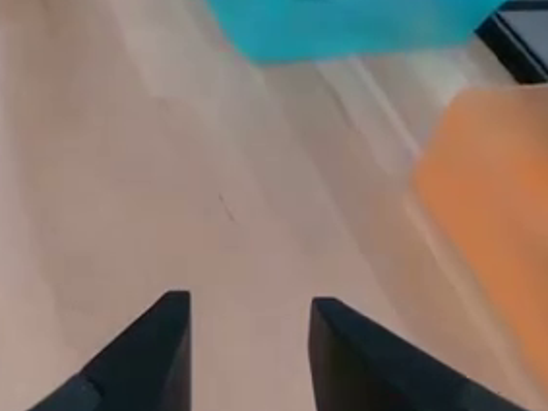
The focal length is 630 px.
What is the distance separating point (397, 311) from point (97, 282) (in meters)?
0.173

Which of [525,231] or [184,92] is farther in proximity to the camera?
[184,92]

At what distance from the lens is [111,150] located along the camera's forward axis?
0.375 metres

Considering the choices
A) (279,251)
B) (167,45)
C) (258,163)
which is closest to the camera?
(279,251)

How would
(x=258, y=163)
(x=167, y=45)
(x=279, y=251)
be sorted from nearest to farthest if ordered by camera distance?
1. (x=279, y=251)
2. (x=258, y=163)
3. (x=167, y=45)

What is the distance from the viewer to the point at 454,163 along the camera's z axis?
417mm

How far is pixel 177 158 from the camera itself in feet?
1.276

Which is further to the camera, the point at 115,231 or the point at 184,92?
the point at 184,92

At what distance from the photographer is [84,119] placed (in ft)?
1.257

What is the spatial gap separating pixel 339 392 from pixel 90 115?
0.331 meters

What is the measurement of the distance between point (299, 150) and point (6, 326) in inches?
8.91

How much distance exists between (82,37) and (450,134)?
25.3cm

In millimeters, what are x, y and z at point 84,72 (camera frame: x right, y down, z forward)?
(-126, -88, 408)

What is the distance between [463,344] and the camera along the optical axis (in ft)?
1.236

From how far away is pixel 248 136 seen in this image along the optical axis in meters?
0.424

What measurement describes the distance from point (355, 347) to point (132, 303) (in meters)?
0.245

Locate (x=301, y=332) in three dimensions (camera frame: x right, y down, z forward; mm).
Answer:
(14, 68, 343)

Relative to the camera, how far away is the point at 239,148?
0.414 metres

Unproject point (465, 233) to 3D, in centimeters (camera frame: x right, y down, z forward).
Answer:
(11.9, 1.8, 41.7)

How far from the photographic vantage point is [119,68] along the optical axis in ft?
1.384

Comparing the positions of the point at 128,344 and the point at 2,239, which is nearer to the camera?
the point at 128,344

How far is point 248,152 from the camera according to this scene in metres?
0.414
